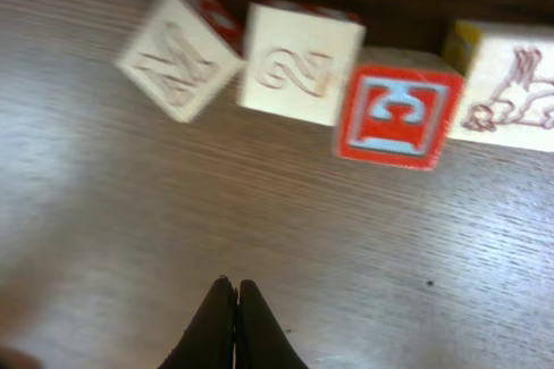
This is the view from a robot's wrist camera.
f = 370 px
[request] What width must the gripper clear to close on the pale block near [302, 45] (cm)?
[reply] About 3.0 cm
[request] How far is the pale block near [302, 45] from me, looking through this camera (cm)?
[reply] About 10.4 cm
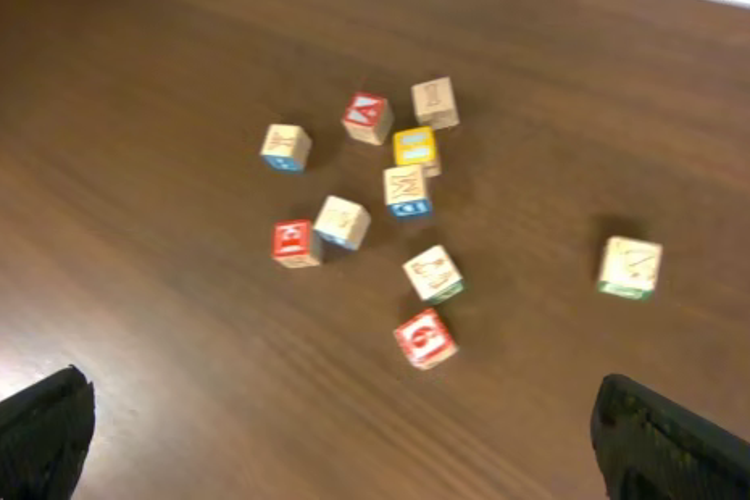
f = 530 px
[request] How far is the yellow-faced cube near [415, 139] from me, looking through this camera (cm)?
[reply] About 41.4 cm
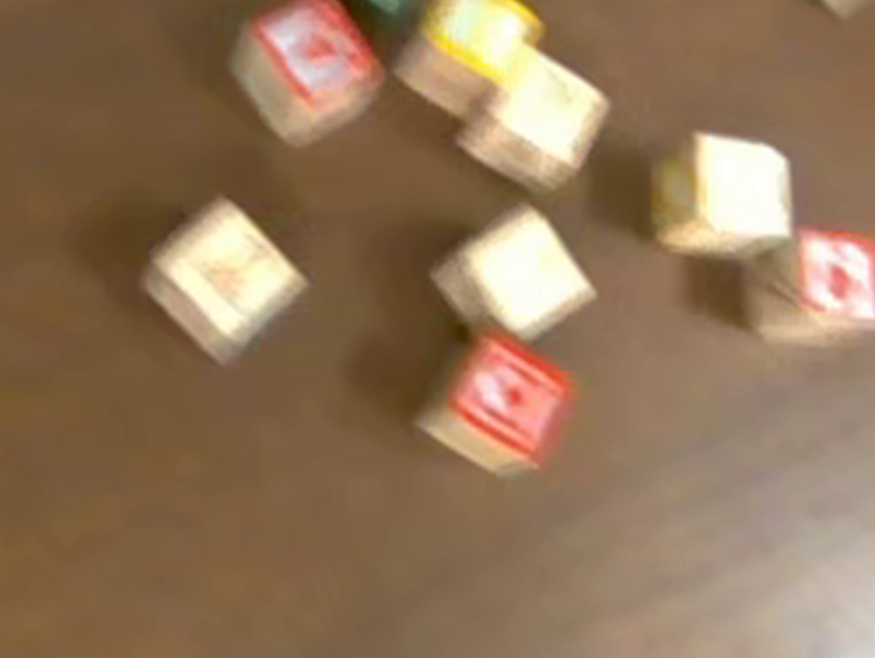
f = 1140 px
[request] How far is the pale block near [722, 180] from me, looking through this camera (cm)?
[reply] About 38.0 cm
